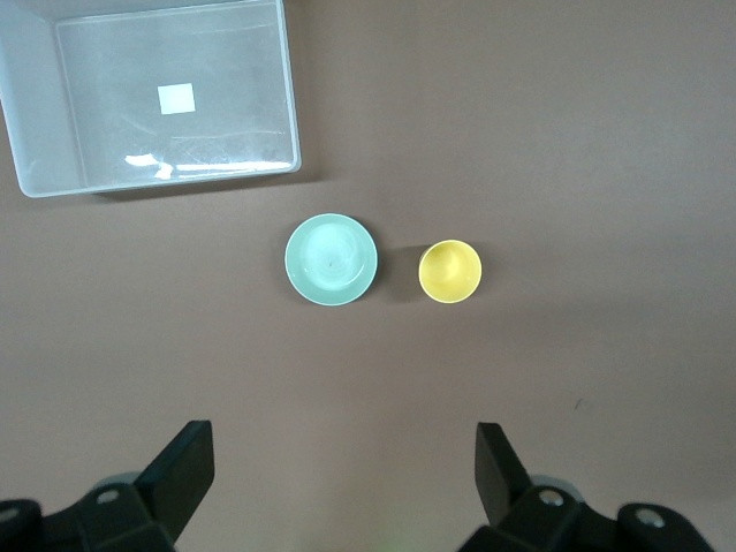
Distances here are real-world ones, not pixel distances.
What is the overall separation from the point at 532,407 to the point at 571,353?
0.098 meters

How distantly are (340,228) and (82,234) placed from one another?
1.165 ft

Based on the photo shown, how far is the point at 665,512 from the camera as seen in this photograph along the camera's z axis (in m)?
0.094

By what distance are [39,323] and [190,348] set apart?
0.214 meters

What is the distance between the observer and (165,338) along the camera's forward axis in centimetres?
63.3

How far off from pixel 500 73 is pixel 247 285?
44.5cm

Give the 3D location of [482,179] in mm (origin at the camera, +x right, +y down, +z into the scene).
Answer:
(155, -132, 606)

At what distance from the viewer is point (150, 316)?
2.064ft

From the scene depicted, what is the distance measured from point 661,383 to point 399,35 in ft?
2.023

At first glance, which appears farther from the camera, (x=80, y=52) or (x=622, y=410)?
(x=622, y=410)

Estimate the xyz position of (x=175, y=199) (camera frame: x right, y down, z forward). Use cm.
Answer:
(-26.1, -10.3, 60.8)

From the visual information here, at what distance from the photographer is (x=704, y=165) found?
0.604 m

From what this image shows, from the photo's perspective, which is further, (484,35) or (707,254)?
(707,254)

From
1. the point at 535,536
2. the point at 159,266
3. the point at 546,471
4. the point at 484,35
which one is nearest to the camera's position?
the point at 535,536

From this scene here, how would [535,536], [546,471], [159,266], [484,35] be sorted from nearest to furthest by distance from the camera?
[535,536], [484,35], [159,266], [546,471]

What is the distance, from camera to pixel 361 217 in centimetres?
61.3

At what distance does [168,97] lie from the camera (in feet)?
1.936

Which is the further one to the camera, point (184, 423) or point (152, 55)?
point (184, 423)

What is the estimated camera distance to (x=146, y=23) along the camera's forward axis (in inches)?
22.72

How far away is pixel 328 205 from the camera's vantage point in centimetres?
61.1

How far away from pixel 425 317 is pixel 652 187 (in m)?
0.360

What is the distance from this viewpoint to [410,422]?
0.653m

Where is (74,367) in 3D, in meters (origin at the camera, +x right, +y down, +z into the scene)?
(-0.422, 0.131, 0.638)
